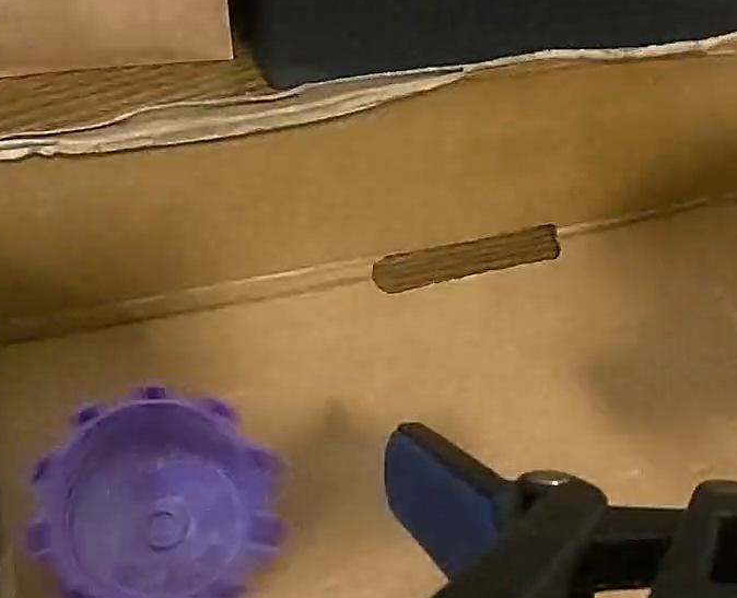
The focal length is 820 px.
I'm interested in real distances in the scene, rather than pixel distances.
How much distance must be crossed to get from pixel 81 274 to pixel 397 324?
0.083m

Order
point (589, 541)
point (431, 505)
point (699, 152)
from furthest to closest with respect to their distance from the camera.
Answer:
point (699, 152) > point (431, 505) > point (589, 541)

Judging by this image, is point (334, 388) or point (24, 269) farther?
point (334, 388)

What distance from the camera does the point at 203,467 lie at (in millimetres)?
161

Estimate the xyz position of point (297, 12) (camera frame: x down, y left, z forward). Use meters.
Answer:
(-0.093, 0.021, 0.255)

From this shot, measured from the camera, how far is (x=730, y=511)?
95mm

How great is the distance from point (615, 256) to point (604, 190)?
0.85 inches

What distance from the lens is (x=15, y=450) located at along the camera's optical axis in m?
0.183

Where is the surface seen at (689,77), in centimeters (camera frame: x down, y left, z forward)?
(-5.6, -8.9, 20.4)

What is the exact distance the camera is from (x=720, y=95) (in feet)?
0.706

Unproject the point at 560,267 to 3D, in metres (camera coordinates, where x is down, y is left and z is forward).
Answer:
(-0.008, -0.057, 0.235)

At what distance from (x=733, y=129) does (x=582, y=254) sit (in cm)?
6.2

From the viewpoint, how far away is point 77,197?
0.550ft

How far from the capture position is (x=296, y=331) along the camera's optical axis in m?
0.212

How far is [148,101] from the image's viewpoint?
10.29 inches

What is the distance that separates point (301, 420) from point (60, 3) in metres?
0.161

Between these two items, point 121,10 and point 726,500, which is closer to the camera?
point 726,500

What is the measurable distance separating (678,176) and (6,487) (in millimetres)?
208

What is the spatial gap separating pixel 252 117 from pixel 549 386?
0.344 feet

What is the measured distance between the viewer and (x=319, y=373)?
20.7cm

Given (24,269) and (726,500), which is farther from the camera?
(24,269)

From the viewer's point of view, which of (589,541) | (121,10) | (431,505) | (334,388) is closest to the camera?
(589,541)

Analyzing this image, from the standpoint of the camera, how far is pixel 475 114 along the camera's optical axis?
0.620 feet
